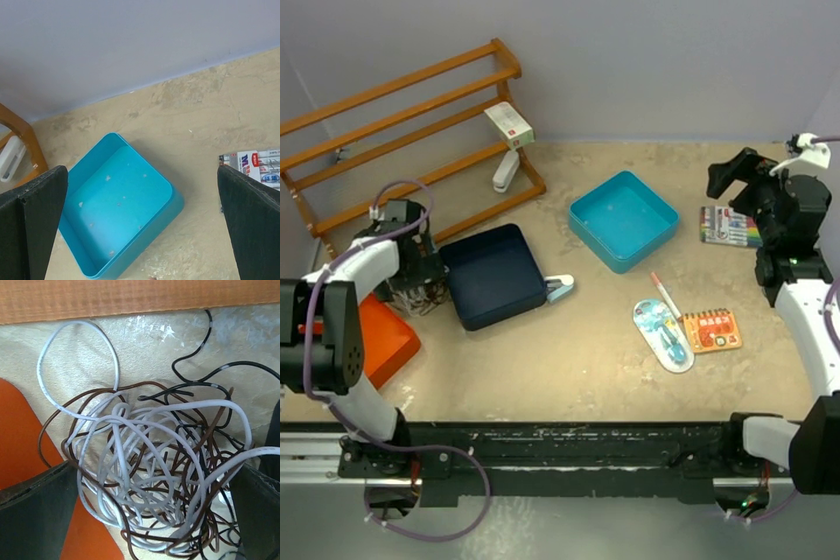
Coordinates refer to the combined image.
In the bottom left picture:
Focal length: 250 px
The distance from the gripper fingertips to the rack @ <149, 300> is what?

about 87 millimeters

